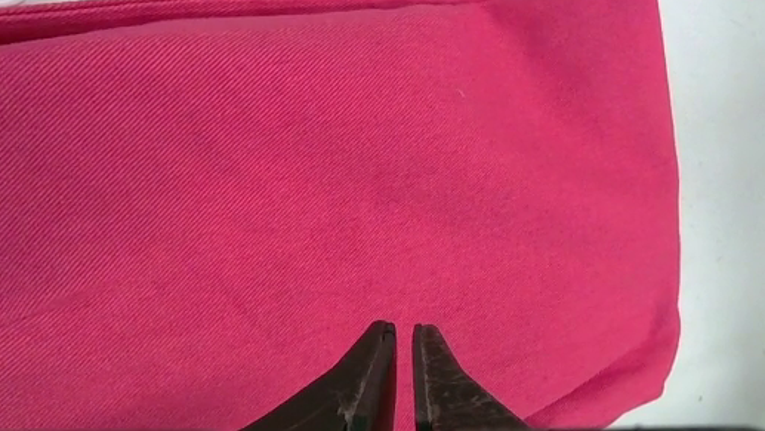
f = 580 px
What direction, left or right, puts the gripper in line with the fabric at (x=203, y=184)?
left
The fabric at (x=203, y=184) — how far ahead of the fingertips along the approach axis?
9.0 cm
